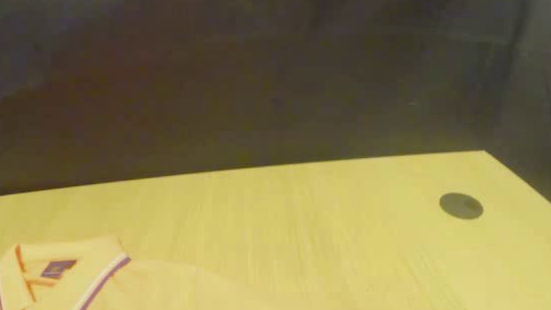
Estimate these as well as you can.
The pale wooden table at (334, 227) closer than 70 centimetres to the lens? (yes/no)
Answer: yes
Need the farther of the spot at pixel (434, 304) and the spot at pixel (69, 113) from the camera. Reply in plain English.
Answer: The spot at pixel (69, 113), I'd say.
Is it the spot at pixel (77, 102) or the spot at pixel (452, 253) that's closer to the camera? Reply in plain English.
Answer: The spot at pixel (452, 253) is closer to the camera.
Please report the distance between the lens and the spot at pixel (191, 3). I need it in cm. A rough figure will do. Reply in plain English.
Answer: Around 32 centimetres.
